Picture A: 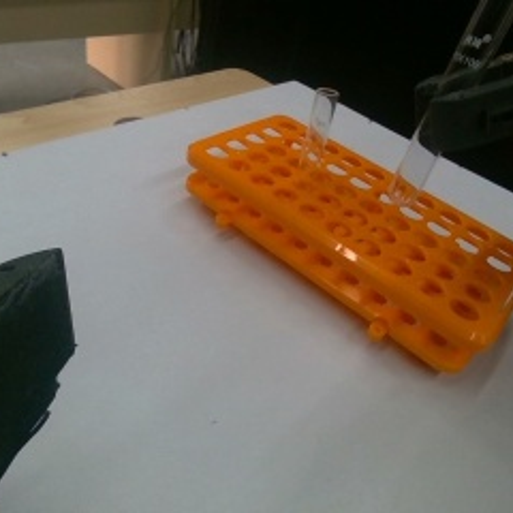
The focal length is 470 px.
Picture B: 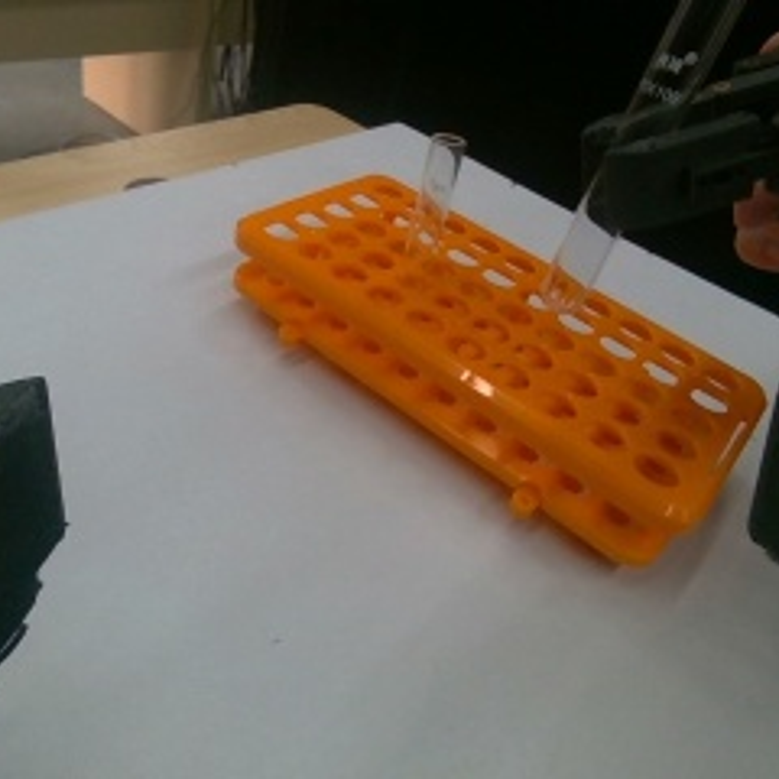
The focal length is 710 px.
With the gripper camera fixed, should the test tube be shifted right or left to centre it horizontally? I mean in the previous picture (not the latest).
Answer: Left.
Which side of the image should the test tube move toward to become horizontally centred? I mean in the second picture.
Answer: Left.
